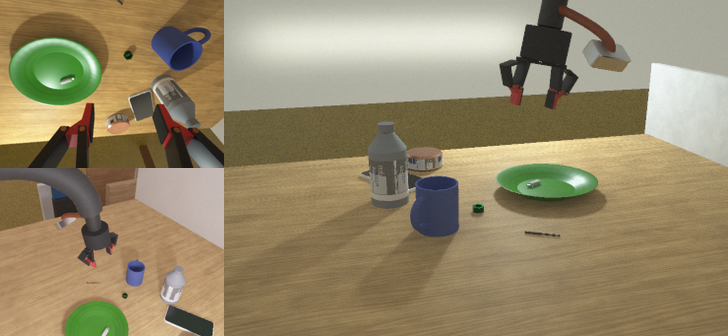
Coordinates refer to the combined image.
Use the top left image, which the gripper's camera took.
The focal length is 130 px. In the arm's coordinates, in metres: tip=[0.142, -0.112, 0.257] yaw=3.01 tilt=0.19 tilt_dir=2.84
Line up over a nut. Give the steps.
Nut: at (127, 54)
Where the gripper would land: (98, 35)
Offset right in the picture ~ 0.067 m
Offset up in the picture ~ -0.049 m
Picture right, in the arm's axes = (cos(yaw), sin(yaw)) = (cos(3.01), sin(3.01)) = (-0.991, 0.131)
Picture up, in the arm's axes = (-sin(yaw), cos(yaw)) = (-0.131, -0.991)
Move = offset right * picture right + offset up * picture up = 0.067 * (-0.991, 0.131) + (-0.049) * (-0.131, -0.991) = (-0.060, 0.057) m
Target = tip + move = (0.142, -0.112) + (-0.060, 0.057) = (0.082, -0.055) m
Distance to move = sqrt((-0.060)**2 + 0.057**2) = 0.083 m
Lined up already (within 0.02 m)? 0.083 >= 0.02, so no
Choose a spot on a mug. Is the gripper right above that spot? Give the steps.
Mug: at (175, 40)
Where the gripper would land: (98, 35)
Offset right in the picture ~ 0.145 m
Offset up in the picture ~ 0.004 m
Picture right, in the arm's axes = (cos(yaw), sin(yaw)) = (cos(3.01), sin(3.01)) = (-0.991, 0.131)
Picture up, in the arm's axes = (-sin(yaw), cos(yaw)) = (-0.131, -0.991)
Move = offset right * picture right + offset up * picture up = 0.145 * (-0.991, 0.131) + 0.004 * (-0.131, -0.991) = (-0.144, 0.015) m
Target = tip + move = (0.142, -0.112) + (-0.144, 0.015) = (-0.002, -0.097) m
Distance to move = sqrt((-0.144)**2 + 0.015**2) = 0.145 m
Lined up (within 0.02 m)? 0.145 >= 0.02, so no
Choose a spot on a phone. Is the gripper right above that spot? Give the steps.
Phone: at (141, 105)
Where the gripper would land: (98, 35)
Offset right in the picture ~ 0.146 m
Offset up in the picture ~ -0.264 m
Picture right, in the arm's axes = (cos(yaw), sin(yaw)) = (cos(3.01), sin(3.01)) = (-0.991, 0.131)
Picture up, in the arm's axes = (-sin(yaw), cos(yaw)) = (-0.131, -0.991)
Move = offset right * picture right + offset up * picture up = 0.146 * (-0.991, 0.131) + (-0.264) * (-0.131, -0.991) = (-0.110, 0.281) m
Target = tip + move = (0.142, -0.112) + (-0.110, 0.281) = (0.032, 0.169) m
Distance to move = sqrt((-0.110)**2 + 0.281**2) = 0.302 m
Lined up (within 0.02 m)? 0.302 >= 0.02, so no
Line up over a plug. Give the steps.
Plug: at (66, 81)
Where the gripper would land: (98, 35)
Offset right in the picture ~ -0.084 m
Offset up in the picture ~ -0.111 m
Picture right, in the arm's axes = (cos(yaw), sin(yaw)) = (cos(3.01), sin(3.01)) = (-0.991, 0.131)
Picture up, in the arm's axes = (-sin(yaw), cos(yaw)) = (-0.131, -0.991)
Move = offset right * picture right + offset up * picture up = -0.084 * (-0.991, 0.131) + (-0.111) * (-0.131, -0.991) = (0.098, 0.099) m
Target = tip + move = (0.142, -0.112) + (0.098, 0.099) = (0.240, -0.013) m
Distance to move = sqrt(0.098**2 + 0.099**2) = 0.139 m
Lined up already (within 0.02 m)? 0.139 >= 0.02, so no
